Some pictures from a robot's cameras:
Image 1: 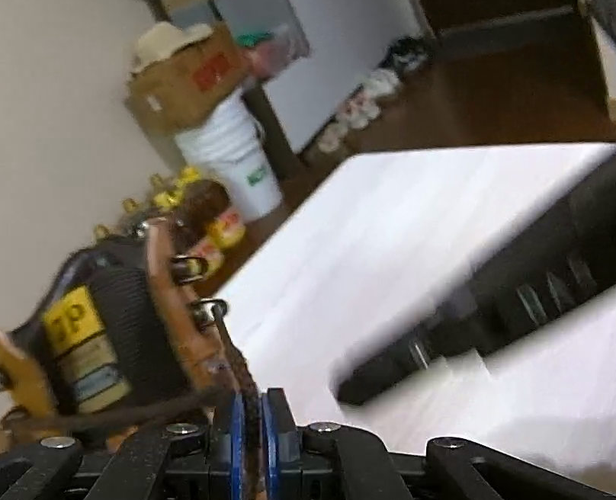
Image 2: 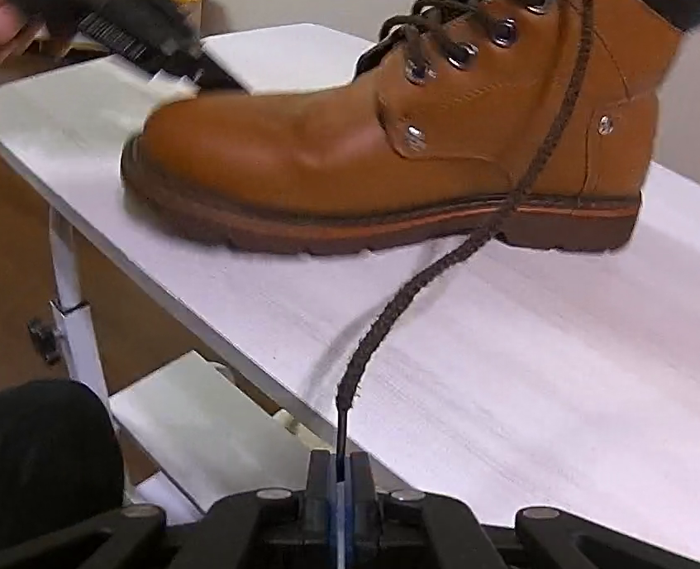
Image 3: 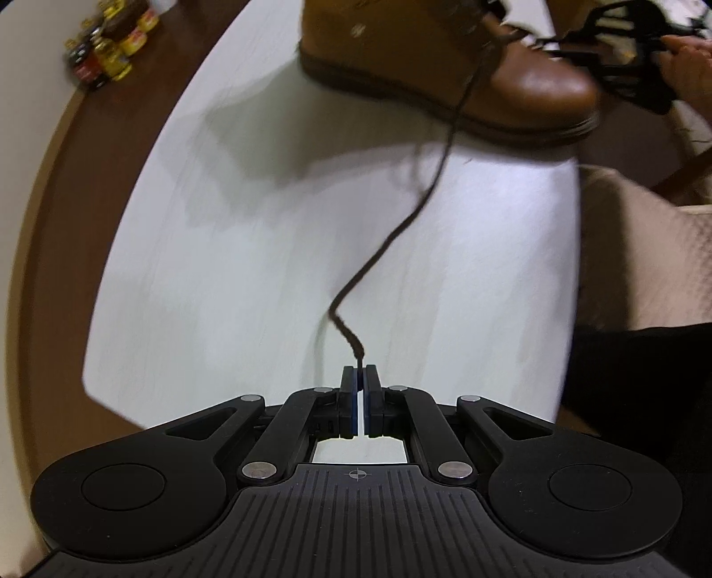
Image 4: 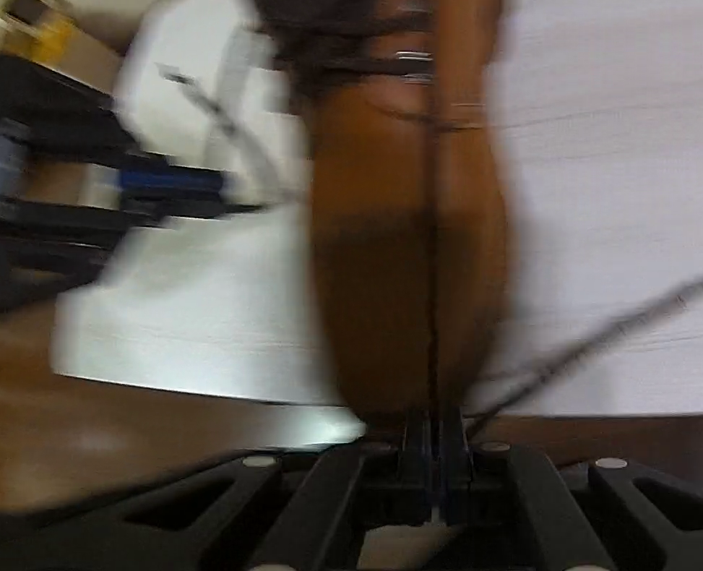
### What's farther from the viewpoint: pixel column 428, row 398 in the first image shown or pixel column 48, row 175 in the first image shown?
pixel column 48, row 175 in the first image shown

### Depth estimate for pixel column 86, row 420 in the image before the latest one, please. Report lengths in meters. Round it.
0.8

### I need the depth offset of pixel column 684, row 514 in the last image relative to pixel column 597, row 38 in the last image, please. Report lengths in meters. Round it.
-0.2

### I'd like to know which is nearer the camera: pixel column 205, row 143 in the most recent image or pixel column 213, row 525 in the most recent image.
pixel column 213, row 525 in the most recent image

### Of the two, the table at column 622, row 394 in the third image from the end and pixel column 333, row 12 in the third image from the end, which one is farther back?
pixel column 333, row 12 in the third image from the end

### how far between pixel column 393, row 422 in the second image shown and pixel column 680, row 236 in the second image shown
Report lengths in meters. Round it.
0.2

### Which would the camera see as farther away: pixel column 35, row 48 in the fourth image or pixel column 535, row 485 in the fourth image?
pixel column 35, row 48 in the fourth image

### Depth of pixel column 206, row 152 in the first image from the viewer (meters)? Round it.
2.2

